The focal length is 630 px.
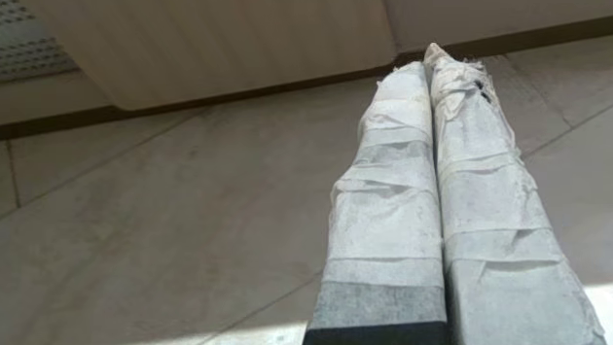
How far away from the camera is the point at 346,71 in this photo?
2.865 ft

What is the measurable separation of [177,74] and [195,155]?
5.05 inches

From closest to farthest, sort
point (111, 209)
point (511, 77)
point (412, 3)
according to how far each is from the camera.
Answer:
point (412, 3) → point (511, 77) → point (111, 209)

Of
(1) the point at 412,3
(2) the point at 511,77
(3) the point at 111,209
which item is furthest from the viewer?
(3) the point at 111,209

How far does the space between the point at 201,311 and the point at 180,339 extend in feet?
0.131

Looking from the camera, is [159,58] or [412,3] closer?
[412,3]

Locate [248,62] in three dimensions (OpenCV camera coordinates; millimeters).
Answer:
(-77, -151, 859)

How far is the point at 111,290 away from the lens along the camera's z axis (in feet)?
2.860

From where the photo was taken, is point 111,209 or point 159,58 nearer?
point 159,58

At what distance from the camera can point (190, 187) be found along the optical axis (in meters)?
0.920

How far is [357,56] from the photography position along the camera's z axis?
0.848 m

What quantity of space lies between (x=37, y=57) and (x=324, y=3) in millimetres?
472

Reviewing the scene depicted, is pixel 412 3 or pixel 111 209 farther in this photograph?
pixel 111 209

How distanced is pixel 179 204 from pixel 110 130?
0.201 meters

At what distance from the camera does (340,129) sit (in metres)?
0.890

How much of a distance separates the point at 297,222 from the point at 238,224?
0.269ft

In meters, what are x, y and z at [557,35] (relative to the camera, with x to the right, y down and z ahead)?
(0.354, -0.193, 0.837)

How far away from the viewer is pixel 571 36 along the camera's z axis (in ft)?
2.763

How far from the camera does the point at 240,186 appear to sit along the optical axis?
894 millimetres

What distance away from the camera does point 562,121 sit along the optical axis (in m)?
0.795

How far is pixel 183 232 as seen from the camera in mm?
884

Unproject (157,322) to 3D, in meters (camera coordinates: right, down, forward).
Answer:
(-0.182, 0.184, 0.828)

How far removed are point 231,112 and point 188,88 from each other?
82 millimetres
